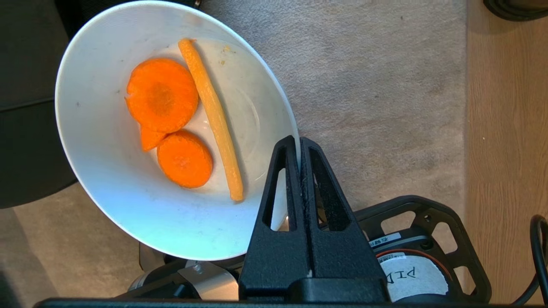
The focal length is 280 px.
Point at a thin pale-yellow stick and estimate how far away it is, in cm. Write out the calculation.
Location: (212, 115)
Opposite edges: (187, 39), (243, 199)
Size in the image = sqrt((243 - 187)**2 + (199 - 39)**2) = 170 px
Actual size ~ 9.5 cm
Depth = focal length * actual size / size in the image = 280 * 9.5 / 170 = 15.6 cm
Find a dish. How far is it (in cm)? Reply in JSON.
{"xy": [107, 171], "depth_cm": 15.2}
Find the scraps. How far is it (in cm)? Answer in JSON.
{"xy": [163, 96], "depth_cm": 15.1}
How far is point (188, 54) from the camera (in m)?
0.144
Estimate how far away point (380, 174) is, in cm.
78.3
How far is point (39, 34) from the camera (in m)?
0.328
